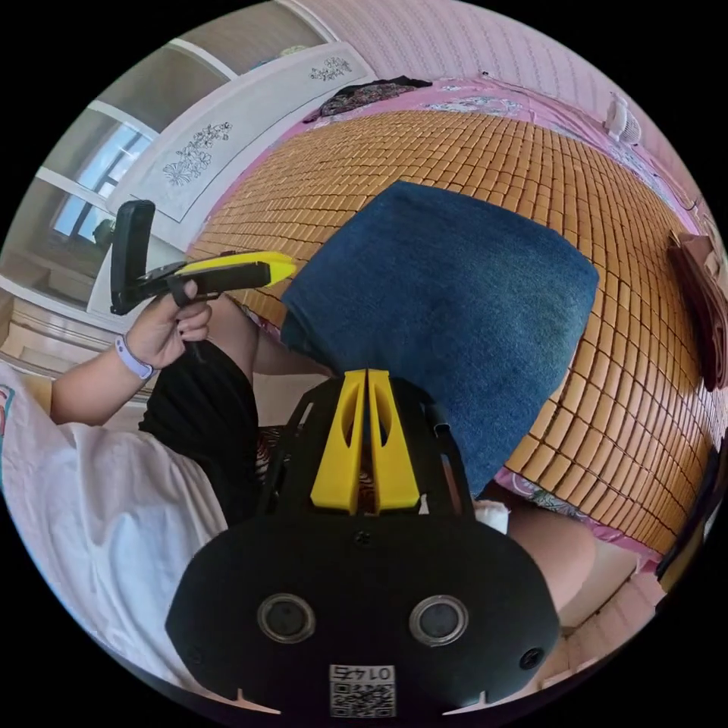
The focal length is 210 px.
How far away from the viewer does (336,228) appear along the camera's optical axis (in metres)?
0.293

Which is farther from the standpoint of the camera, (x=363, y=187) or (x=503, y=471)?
(x=363, y=187)

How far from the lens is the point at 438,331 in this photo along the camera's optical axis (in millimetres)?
175

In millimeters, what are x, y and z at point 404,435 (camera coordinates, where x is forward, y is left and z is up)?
(79, -15, -24)

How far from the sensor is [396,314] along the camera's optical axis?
0.195 metres

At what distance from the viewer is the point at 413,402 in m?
0.095

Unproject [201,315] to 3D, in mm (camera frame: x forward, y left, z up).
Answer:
(193, 187, 65)

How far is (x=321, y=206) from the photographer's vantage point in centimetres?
32.5

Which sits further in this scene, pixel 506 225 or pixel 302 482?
pixel 506 225

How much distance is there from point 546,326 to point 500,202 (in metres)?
0.204

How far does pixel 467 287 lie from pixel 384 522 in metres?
0.187

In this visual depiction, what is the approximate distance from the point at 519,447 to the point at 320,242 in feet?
1.235

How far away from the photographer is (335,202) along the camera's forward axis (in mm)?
311

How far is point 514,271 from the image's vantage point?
0.502 feet

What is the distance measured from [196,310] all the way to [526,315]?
12.85 inches

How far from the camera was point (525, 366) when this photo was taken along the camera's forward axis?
0.459ft

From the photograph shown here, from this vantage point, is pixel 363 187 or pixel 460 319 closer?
pixel 460 319

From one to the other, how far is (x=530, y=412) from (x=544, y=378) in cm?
3.1

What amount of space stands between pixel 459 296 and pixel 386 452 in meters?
0.156

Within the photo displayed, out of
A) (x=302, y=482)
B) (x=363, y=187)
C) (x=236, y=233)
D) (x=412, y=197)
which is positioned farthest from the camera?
(x=236, y=233)

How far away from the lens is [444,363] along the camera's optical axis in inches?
6.66

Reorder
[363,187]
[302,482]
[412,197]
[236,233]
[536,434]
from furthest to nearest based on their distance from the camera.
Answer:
1. [236,233]
2. [363,187]
3. [412,197]
4. [536,434]
5. [302,482]

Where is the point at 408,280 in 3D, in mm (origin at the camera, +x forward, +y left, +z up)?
(195, -41, 90)
